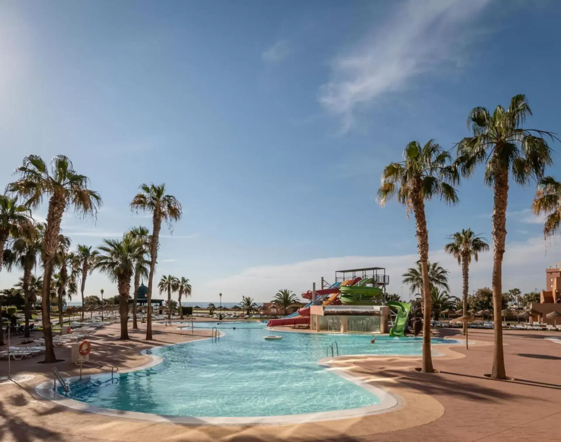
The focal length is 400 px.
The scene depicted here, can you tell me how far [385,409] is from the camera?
36.0 feet

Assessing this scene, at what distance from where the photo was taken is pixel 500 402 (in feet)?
38.0

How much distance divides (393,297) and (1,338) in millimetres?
65747

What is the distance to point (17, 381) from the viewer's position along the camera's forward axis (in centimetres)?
1454

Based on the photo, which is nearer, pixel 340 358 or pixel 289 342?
pixel 340 358

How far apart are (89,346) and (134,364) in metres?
2.86

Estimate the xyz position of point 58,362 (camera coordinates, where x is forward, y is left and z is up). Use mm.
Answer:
(19328, 10632, -6752)

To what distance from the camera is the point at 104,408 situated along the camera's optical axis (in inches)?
434

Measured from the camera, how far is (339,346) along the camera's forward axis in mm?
29234

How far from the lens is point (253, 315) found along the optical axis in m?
70.8

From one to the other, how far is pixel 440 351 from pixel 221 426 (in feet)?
56.3

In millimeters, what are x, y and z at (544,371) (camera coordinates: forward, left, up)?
(16891, -11026, -6280)

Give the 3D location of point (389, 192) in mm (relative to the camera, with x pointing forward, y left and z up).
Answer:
(17672, -4787, 1265)

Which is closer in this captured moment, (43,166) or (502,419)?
(502,419)

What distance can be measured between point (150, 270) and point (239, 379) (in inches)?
565

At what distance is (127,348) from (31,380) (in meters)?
10.2

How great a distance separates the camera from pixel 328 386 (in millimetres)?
15586

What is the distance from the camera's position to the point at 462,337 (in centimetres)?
3209

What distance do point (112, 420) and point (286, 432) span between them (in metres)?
4.34

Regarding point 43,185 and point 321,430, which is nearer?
point 321,430

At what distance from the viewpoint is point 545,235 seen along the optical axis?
791 inches

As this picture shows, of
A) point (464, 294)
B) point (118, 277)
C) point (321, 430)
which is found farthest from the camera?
point (464, 294)

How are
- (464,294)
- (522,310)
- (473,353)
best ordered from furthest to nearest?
(522,310) → (464,294) → (473,353)
